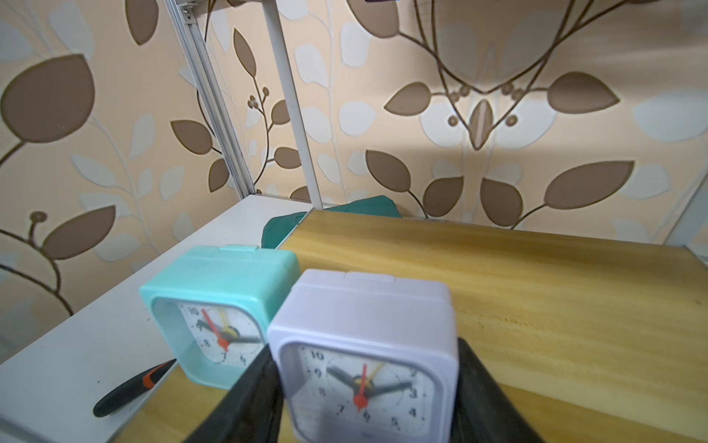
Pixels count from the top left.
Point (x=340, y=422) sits 3.3 inches from the camera.
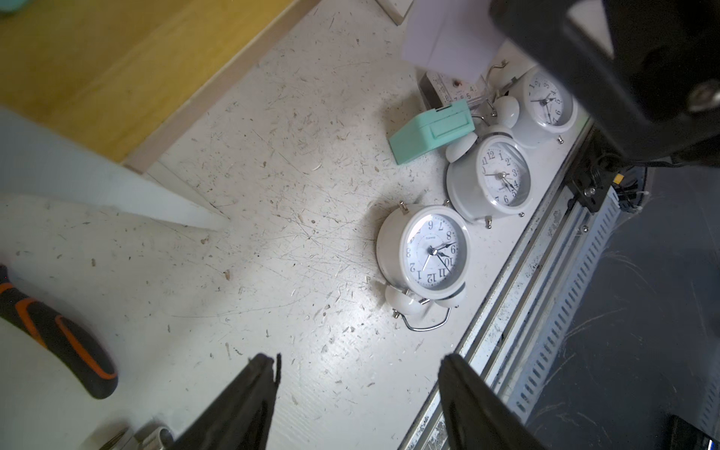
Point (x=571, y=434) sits 12.4 inches from the camera.
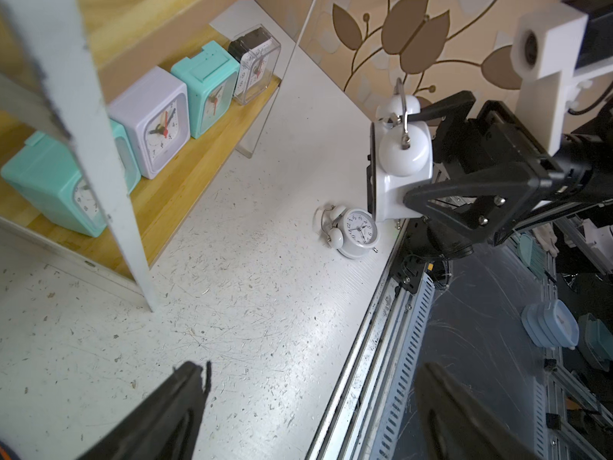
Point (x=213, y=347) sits 13.5 inches from the camera.
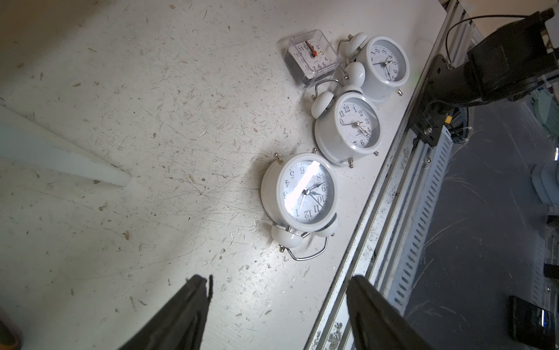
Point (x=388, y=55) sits 11.8 inches from the camera.
